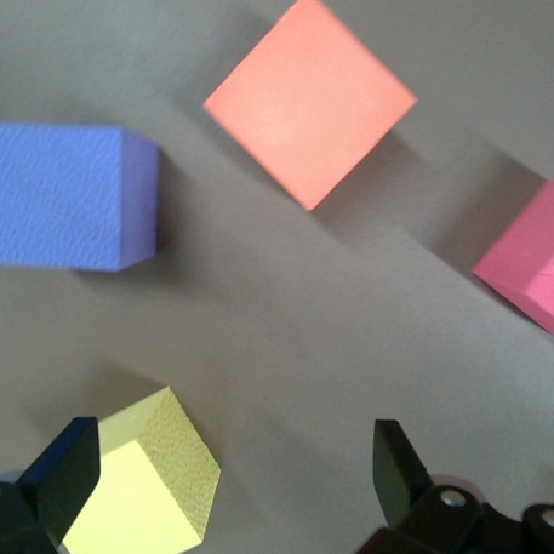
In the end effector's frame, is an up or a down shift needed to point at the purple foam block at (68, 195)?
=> You'd move up.
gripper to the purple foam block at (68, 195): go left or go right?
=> Left, that's it.
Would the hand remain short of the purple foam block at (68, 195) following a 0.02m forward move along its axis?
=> Yes
